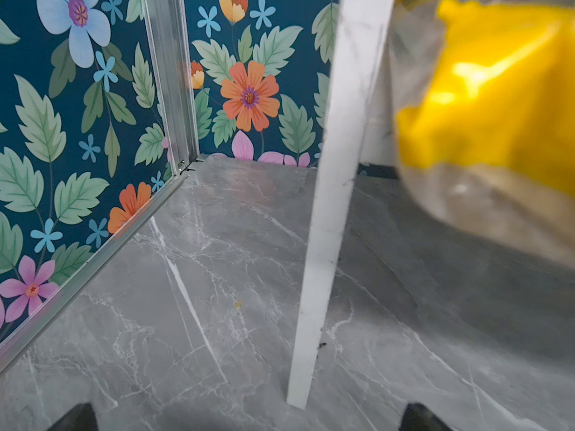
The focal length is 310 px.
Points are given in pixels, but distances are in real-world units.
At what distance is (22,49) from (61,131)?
0.070 meters

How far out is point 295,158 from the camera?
48.6 centimetres

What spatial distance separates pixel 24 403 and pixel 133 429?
0.250 feet

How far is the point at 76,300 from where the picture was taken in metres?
0.238

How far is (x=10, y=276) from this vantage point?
258 mm

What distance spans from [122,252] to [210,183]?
147mm

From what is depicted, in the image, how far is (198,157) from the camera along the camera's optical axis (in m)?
0.510

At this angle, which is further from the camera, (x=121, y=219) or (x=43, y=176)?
(x=121, y=219)

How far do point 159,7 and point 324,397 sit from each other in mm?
449

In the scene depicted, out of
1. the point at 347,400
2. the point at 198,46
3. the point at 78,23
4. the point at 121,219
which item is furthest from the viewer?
the point at 198,46

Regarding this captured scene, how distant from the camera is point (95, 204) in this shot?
35.2 centimetres

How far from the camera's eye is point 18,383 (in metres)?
0.179

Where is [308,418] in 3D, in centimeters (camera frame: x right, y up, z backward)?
(1.2, -11.4, -18.1)

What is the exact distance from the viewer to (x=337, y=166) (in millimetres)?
104

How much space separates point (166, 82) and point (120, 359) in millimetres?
367

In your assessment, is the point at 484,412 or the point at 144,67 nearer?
the point at 484,412

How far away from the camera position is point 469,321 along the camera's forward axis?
0.250 metres

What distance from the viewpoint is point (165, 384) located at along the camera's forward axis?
18.9 cm

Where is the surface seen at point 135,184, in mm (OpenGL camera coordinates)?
(-214, 40, -420)

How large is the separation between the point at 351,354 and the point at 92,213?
0.320 metres

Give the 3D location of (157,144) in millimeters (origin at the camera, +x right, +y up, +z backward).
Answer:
(-198, 98, -460)

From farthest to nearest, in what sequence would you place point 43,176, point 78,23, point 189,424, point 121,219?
point 121,219 → point 78,23 → point 43,176 → point 189,424

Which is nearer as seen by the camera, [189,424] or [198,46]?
[189,424]
